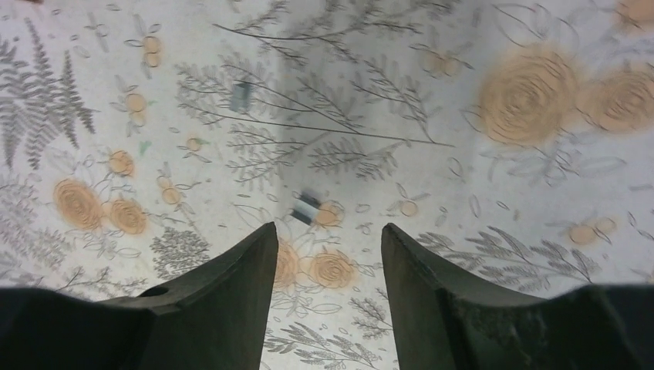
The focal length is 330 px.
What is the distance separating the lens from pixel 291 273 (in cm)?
21.9

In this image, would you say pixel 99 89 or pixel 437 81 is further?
pixel 99 89

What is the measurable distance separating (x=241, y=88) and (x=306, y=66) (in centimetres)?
3.9

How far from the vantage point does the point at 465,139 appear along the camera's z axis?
0.550ft

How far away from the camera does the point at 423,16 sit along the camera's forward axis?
15.3 centimetres

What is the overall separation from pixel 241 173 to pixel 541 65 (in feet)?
0.540

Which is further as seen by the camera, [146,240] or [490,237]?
[146,240]

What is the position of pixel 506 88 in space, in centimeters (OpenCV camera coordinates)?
(8.3, -4.7, 15.6)

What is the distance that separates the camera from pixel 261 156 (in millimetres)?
195

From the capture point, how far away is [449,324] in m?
0.064

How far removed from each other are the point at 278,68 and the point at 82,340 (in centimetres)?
15.8

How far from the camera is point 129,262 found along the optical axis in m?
0.247

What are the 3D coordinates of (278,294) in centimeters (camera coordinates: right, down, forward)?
(-3.5, 7.2, 22.8)

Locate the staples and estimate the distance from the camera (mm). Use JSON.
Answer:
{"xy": [308, 208], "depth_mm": 200}

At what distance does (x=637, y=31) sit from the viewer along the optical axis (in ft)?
0.454

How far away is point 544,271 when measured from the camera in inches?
7.22

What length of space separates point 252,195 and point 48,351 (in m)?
0.172

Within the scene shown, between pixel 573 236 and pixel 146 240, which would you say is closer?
pixel 573 236
